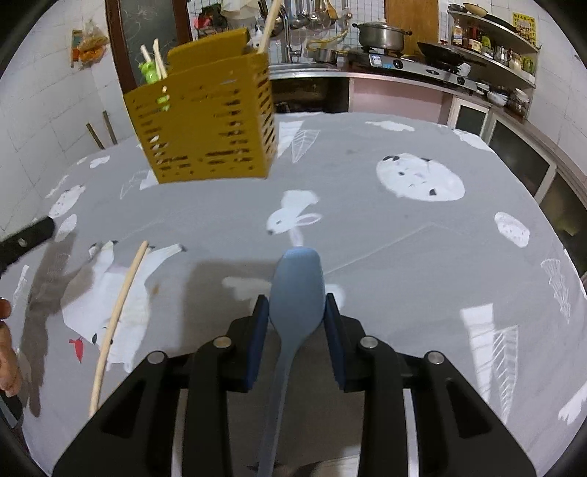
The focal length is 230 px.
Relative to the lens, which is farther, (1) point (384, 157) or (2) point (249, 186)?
(1) point (384, 157)

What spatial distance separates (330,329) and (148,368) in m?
0.07

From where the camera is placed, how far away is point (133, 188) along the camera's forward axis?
0.24 meters

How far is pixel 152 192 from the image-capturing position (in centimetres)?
23.3

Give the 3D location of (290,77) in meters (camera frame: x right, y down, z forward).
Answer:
(-0.015, -0.691, 0.779)

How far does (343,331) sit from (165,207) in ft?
0.70

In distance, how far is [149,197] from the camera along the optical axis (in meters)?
0.23

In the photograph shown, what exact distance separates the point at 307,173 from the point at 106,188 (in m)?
0.32

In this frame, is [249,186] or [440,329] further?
[249,186]

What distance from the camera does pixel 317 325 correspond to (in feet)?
0.35

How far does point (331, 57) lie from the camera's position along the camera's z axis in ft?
3.16

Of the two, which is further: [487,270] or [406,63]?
[406,63]

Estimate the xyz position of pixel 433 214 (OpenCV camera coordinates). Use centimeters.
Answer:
(12.8, -2.4, 18.0)

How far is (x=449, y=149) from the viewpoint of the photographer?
0.855 ft

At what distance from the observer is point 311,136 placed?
277 mm

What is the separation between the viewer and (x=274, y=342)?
123 millimetres

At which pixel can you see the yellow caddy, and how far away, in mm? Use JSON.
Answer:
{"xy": [206, 121], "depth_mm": 184}

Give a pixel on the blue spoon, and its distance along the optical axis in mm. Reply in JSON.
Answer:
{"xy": [296, 282], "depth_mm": 123}

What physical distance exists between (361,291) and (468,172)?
0.24 meters
